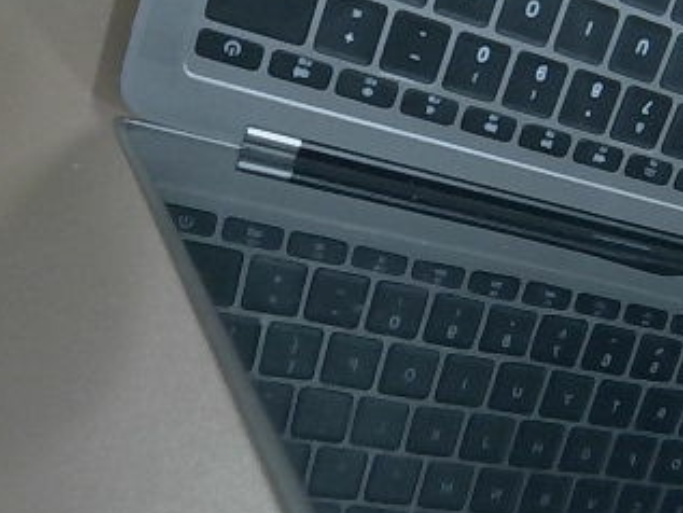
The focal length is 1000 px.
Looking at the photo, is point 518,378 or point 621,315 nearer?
point 518,378

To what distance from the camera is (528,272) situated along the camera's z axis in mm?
235

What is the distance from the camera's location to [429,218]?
0.272 m

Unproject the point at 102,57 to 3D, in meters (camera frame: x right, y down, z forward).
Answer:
(-0.059, -0.049, 0.247)

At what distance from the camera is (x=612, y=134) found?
11.41 inches

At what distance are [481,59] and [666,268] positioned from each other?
95 millimetres

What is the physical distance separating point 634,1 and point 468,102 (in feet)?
0.183

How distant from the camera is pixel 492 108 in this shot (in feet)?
0.904

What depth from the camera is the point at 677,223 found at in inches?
12.14

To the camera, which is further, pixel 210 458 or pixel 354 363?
pixel 210 458

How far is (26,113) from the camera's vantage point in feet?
0.809

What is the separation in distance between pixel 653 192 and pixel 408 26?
9.8 cm

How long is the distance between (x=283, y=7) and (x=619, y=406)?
0.136 m

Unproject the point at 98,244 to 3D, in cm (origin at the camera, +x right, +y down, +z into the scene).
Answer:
(-6.3, -0.3, 26.3)

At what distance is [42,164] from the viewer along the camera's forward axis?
9.92 inches

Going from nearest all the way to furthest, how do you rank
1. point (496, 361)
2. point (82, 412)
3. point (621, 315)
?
point (496, 361) → point (621, 315) → point (82, 412)

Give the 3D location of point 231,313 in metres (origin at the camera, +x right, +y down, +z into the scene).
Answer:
(-0.015, 0.008, 0.142)

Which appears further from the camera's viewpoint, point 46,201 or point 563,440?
point 46,201

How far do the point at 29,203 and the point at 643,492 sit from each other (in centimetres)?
17.7

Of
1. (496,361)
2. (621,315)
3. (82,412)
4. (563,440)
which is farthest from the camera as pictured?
(82,412)

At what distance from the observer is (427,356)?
153 mm

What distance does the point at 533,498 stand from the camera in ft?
0.381

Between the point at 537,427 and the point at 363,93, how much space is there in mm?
142
